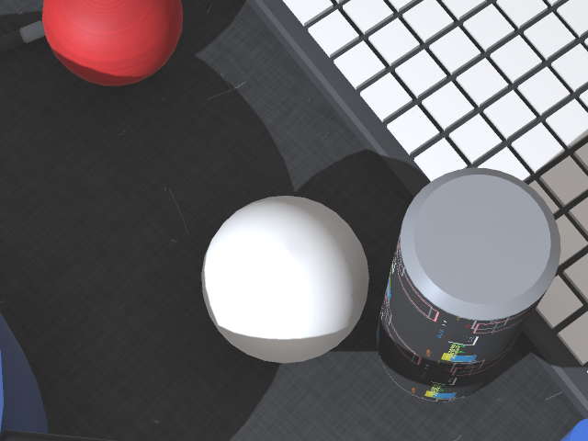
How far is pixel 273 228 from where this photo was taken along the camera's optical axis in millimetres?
529

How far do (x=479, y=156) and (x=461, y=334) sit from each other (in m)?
0.140

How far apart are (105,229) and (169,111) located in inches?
2.40

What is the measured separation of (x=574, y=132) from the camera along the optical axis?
59.4 cm

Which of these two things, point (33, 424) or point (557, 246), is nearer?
point (557, 246)

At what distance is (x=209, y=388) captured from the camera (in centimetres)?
57.4

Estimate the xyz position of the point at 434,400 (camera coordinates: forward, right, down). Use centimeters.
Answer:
(56.6, 5.7, 7.3)

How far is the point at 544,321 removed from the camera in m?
0.570

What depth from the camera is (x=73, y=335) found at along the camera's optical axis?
0.581m

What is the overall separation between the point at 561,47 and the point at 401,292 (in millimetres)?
183

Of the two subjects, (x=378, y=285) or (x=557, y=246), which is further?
(x=378, y=285)

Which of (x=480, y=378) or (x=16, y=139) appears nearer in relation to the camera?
(x=480, y=378)

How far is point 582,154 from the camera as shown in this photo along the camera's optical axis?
0.591 m

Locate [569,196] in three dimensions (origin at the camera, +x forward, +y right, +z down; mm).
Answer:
(585, 116, -10)

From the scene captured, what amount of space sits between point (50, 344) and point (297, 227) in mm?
125

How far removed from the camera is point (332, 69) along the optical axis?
60.7 centimetres

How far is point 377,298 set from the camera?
0.587 meters

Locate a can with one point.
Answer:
(464, 281)
